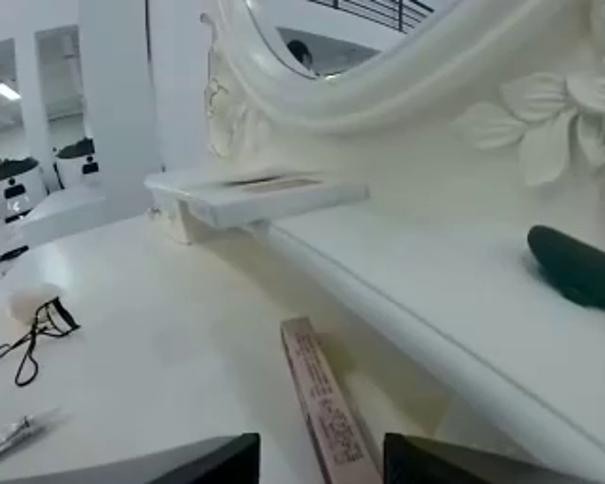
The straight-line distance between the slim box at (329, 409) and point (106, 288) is 298 mm.
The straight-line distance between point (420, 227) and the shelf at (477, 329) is 85 mm.
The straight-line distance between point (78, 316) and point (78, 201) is 1147 mm.
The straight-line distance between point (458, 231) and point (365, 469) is 126 mm.
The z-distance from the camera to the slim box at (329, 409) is 122 mm.
